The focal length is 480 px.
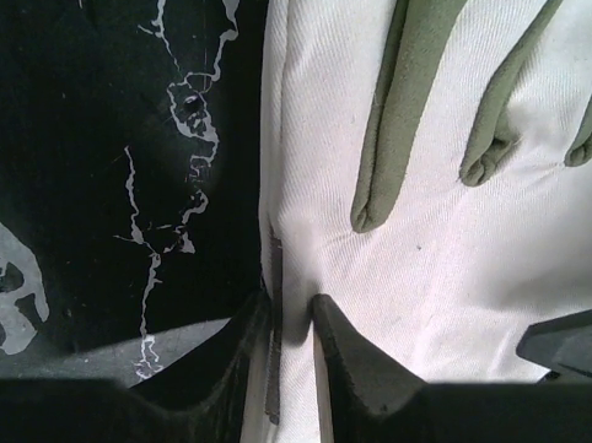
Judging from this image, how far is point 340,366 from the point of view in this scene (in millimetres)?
87

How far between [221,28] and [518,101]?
0.091 metres

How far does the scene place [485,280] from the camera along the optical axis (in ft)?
0.591

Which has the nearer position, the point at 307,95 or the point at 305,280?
the point at 307,95

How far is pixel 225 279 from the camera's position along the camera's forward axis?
139 mm

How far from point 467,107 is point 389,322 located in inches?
3.00

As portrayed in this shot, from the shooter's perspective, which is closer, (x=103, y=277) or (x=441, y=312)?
(x=103, y=277)

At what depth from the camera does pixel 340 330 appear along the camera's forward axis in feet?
0.357

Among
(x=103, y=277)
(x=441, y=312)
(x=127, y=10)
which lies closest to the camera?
(x=127, y=10)

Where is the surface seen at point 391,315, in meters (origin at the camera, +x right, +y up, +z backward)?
(0.033, -0.033, -0.168)

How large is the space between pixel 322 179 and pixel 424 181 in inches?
1.44

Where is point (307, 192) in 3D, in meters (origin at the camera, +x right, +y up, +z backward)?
(0.003, 0.007, -0.124)

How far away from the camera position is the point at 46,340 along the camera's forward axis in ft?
0.389

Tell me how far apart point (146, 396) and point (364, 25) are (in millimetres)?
90

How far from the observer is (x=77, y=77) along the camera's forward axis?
0.097 metres

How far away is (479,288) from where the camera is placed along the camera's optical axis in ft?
0.592

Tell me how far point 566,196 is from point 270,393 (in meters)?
0.128

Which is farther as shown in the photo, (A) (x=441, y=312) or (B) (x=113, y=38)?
(A) (x=441, y=312)

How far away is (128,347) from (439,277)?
0.104 metres

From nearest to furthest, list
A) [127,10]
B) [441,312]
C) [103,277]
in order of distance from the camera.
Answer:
[127,10] → [103,277] → [441,312]

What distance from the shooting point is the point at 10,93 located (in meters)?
0.092

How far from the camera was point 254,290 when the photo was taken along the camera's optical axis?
147mm

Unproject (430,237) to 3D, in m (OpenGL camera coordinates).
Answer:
(0.044, -0.005, -0.157)
